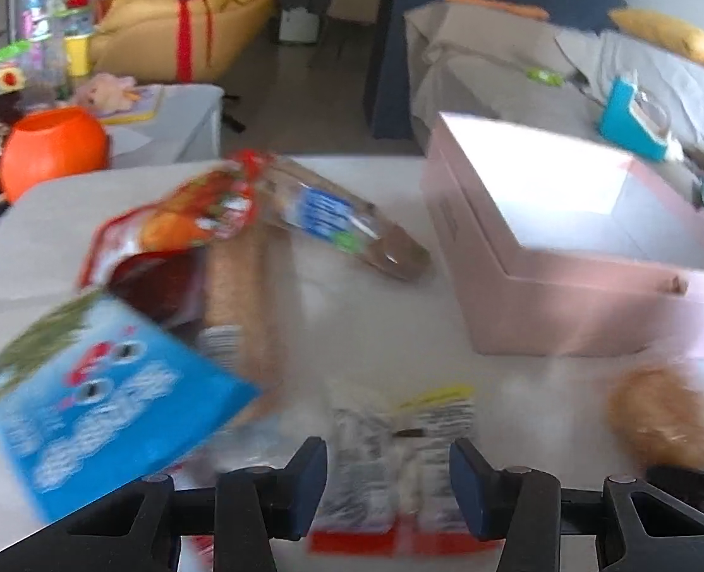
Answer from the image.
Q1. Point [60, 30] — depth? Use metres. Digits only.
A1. 2.454

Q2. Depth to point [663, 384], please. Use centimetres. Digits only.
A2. 19.0

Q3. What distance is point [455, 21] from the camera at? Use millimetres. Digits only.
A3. 1469

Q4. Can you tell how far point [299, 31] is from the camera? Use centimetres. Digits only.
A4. 346.1

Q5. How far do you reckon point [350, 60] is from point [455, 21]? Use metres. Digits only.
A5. 1.843

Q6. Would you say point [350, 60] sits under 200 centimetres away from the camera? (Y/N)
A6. N

